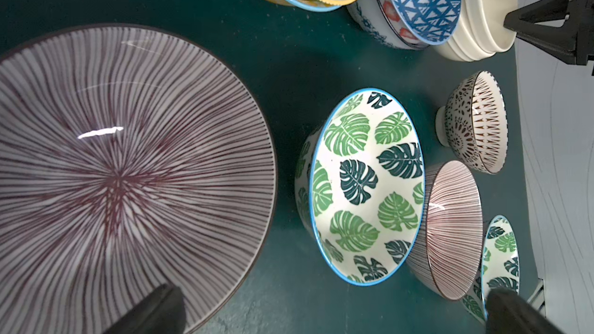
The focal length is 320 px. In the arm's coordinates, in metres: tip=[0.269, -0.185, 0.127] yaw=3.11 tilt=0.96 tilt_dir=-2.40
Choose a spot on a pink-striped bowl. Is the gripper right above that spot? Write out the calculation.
Pink-striped bowl: at (92, 189)
Spot straight below the gripper: (231, 264)
Offset right in the image ~ -0.046 m
Offset up in the image ~ 0.031 m
Image right, in the arm's axes = (cos(yaw), sin(yaw)) = (cos(3.11), sin(3.11)) = (-1.000, 0.032)
Image up, in the arm's axes = (-sin(yaw), cos(yaw)) = (-0.032, -1.000)
Move = offset right * image right + offset up * image up = -0.046 * (-1.000, 0.032) + 0.031 * (-0.032, -1.000) = (0.045, -0.032) m
New position = tip + move = (0.269, -0.185) + (0.045, -0.032) = (0.314, -0.217) m
Distance to move = sqrt(0.045**2 + (-0.032)**2) = 0.055 m
Lined up (within 0.02 m)? 0.055 >= 0.02, so no
